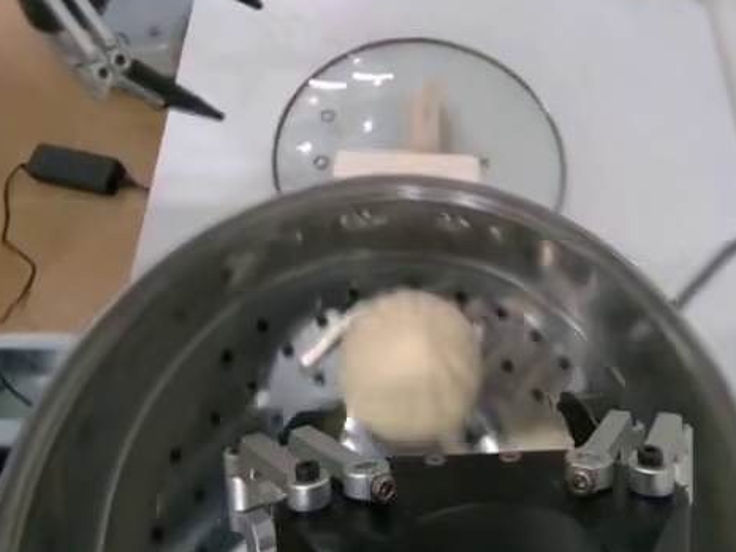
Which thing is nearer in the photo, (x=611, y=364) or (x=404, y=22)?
(x=611, y=364)

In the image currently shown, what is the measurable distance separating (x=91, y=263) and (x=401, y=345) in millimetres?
1302

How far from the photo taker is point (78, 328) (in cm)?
127.9

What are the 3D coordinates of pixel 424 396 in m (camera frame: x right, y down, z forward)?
(0.027, 0.055, 0.238)

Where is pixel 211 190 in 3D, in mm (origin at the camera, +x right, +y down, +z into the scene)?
(-146, -80, 513)

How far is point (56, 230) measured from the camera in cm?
138.8

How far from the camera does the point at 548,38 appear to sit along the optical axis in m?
0.54

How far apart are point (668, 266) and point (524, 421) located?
276mm

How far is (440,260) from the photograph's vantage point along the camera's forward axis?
11.35 inches

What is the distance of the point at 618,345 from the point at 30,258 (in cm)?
145.6

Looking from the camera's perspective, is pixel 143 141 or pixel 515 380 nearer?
pixel 515 380

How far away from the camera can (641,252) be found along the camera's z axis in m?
0.46

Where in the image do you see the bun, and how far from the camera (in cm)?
(413, 366), 23.8 cm

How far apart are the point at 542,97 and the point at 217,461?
1.466 feet

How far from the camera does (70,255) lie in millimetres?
1359

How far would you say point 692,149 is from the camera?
490 mm

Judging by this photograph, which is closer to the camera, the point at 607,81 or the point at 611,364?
the point at 611,364

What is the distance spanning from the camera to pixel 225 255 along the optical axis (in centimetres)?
24.9
